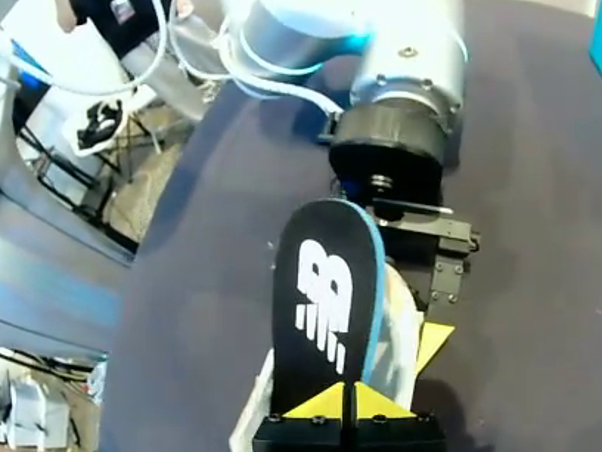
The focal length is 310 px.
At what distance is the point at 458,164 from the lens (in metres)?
0.279

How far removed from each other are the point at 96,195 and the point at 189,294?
2.394 meters

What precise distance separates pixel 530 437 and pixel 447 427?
0.071 metres

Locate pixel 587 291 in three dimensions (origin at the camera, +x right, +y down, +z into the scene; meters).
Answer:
(0.241, 0.047, 0.175)

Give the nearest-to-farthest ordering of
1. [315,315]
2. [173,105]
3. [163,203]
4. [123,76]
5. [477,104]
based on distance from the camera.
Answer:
[315,315] → [477,104] → [163,203] → [173,105] → [123,76]

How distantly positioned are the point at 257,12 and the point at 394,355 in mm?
289

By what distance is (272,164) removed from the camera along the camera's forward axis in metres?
0.369

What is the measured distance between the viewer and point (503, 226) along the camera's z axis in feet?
0.765

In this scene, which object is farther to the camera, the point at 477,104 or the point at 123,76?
the point at 123,76

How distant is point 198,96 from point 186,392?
64.68 inches

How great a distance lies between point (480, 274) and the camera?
0.224 meters

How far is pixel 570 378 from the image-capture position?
151mm

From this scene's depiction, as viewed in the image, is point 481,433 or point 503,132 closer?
point 481,433

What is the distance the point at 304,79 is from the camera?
0.312 m

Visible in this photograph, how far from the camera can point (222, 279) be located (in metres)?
0.318

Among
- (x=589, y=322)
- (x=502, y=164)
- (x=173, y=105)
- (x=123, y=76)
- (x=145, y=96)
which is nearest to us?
(x=589, y=322)

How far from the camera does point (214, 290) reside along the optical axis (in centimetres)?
31.6

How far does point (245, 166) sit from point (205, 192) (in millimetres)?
62

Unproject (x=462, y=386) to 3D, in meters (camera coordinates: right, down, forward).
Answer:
(0.120, 0.120, 0.189)

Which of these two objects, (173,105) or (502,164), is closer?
(502,164)

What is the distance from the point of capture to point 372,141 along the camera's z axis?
151mm

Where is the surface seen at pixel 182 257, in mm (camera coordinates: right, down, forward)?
(-145, 34, 356)

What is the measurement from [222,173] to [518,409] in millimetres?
411
